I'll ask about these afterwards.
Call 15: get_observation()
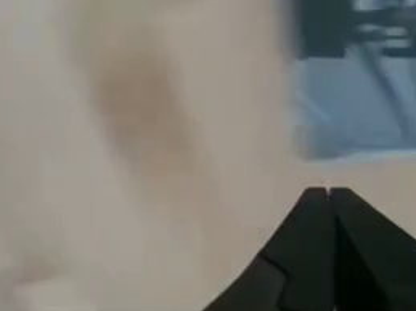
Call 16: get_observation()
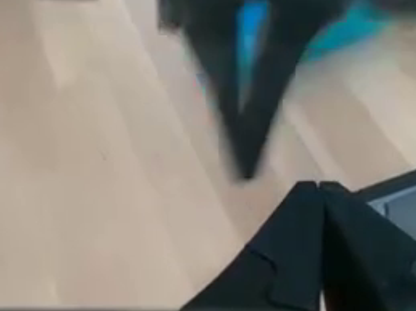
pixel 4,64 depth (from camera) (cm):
55.5
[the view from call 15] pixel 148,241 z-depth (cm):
28.5
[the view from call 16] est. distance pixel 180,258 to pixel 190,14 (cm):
23.2
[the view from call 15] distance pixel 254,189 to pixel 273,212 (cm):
1.6
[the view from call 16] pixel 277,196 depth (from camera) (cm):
40.2
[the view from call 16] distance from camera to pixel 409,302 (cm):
6.0
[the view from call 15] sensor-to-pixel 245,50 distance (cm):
24.2
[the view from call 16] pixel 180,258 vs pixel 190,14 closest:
pixel 190,14
